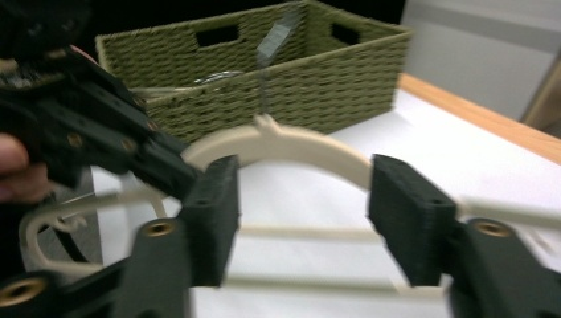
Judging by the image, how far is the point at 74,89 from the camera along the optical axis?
15.8cm

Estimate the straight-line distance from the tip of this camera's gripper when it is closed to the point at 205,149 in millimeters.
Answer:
71

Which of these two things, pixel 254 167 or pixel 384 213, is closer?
pixel 384 213

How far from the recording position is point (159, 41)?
470mm

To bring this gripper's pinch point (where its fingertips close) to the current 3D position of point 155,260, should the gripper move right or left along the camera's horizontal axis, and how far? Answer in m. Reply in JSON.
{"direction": "left", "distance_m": 0.034}

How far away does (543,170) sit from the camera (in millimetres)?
339

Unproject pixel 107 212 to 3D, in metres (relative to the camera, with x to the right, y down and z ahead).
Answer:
(-0.193, 0.061, 0.321)

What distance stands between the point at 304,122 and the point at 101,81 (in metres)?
0.250

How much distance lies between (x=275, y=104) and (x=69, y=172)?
238 mm

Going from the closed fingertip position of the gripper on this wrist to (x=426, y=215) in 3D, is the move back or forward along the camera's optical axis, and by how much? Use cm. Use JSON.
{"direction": "back", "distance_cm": 4.0}

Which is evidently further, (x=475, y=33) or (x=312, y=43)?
(x=475, y=33)

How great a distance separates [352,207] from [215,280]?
0.253 m

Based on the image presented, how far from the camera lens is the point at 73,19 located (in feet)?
0.524

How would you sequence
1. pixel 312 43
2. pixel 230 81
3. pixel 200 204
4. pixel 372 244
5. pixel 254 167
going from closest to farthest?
pixel 200 204
pixel 372 244
pixel 230 81
pixel 254 167
pixel 312 43

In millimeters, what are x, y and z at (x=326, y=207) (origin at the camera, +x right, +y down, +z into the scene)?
(50, 53, 312)

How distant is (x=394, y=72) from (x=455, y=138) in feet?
0.408

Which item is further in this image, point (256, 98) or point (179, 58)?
point (179, 58)

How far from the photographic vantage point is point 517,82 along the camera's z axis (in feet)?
3.944

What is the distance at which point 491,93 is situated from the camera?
129.8 cm

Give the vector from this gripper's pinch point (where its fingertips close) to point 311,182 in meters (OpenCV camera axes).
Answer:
(0.029, 0.022, 0.231)

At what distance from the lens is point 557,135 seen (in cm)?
131.4

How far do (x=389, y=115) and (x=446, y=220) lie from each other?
40.3 centimetres

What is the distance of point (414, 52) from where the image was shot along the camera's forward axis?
151.8 cm

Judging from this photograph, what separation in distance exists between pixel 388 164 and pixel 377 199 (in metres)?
0.013

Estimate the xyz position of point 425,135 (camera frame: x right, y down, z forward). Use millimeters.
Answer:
(204, -32, 402)

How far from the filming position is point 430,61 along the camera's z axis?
1469mm

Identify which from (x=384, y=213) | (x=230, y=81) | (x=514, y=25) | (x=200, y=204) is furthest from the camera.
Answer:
(x=514, y=25)
